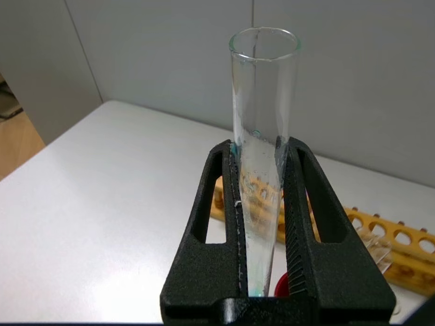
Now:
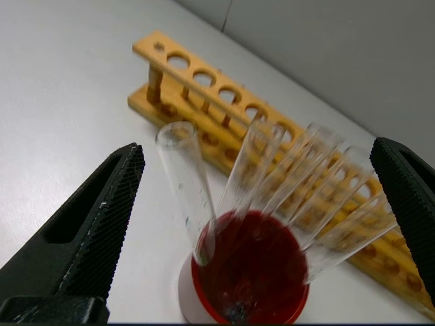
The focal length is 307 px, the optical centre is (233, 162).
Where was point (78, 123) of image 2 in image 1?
[178, 236]
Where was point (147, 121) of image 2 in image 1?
[219, 221]
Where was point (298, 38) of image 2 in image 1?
[305, 126]
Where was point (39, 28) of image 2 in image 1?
[136, 180]
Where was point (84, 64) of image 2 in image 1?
[169, 195]
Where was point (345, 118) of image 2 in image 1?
[362, 169]
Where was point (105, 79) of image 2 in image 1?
[185, 200]
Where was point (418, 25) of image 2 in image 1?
[384, 98]
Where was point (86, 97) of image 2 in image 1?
[178, 217]
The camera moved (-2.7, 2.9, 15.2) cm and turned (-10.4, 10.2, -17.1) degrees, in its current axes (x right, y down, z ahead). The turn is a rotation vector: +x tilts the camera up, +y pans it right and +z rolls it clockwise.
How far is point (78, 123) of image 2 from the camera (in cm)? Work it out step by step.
Same point in image 1: (178, 236)
Lens distortion: small
Corrected for the turn = (178, 236) rotated by (10.4, -10.2, 17.1) degrees = (110, 154)
Disparity in x = 110 - 78 = 32 px
Pixels from centre = 110 - 233 = -123 px
Depth = (focal length * move right - pixels from centre * move ahead) / disparity = (307 * (-2.7) - (-123) * 15.2) / 32 = (-828.9 - (-1869.6)) / 32 = 1040.7 / 32 = 32.5 cm
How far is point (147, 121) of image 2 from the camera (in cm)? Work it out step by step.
Same point in image 1: (219, 221)
Lens distortion: small
Corrected for the turn = (219, 221) rotated by (10.4, -10.2, 17.1) degrees = (156, 151)
Disparity in y = 151 - 121 = 30 px
Pixels from centre = 151 - 162 = -11 px
Depth = (focal length * move down - pixels from centre * move ahead) / disparity = (307 * 2.9 - (-11) * 15.2) / 30 = (890.3 - (-167.2)) / 30 = 1057.5 / 30 = 35.2 cm
